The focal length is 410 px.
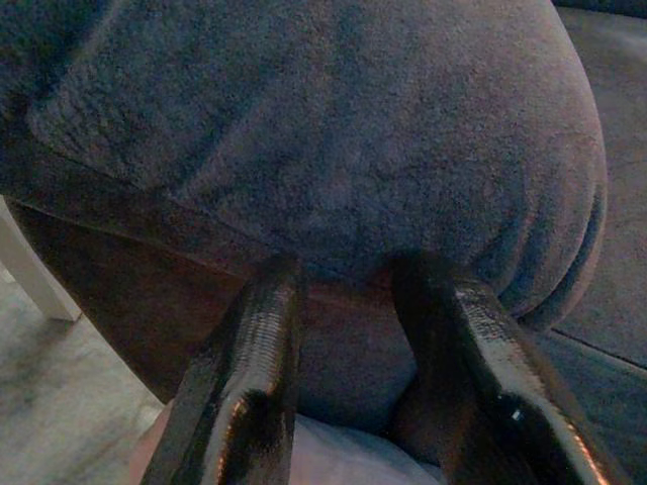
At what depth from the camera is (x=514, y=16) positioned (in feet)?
0.32

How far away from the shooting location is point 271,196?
0.343 ft

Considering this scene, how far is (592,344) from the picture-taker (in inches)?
8.56

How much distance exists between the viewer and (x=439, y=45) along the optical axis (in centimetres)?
9.3

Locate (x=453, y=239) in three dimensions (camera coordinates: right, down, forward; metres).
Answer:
(0.033, -0.001, 0.106)

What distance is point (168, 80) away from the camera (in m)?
0.09

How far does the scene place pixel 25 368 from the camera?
1.966ft

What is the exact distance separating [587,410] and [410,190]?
222 mm

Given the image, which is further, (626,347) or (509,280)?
(626,347)

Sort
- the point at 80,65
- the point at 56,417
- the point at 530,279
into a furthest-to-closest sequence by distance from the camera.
the point at 56,417 → the point at 530,279 → the point at 80,65

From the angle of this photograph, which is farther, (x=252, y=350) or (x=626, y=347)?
(x=626, y=347)

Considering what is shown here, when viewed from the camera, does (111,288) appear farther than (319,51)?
Yes

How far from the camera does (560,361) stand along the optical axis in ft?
0.73

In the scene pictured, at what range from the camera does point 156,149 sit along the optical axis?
0.10m

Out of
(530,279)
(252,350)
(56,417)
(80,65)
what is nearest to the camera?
(252,350)

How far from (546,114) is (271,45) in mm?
69

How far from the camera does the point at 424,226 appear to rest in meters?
0.10

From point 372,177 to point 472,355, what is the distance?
0.05 meters

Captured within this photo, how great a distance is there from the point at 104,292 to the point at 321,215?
16.8cm

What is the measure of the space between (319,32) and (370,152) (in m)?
0.03

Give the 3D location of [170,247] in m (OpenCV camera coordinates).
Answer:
(-0.045, 0.001, 0.120)

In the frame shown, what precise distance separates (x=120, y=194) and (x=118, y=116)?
2.4cm

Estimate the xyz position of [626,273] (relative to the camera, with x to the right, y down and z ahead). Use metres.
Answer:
(0.164, 0.017, 0.221)
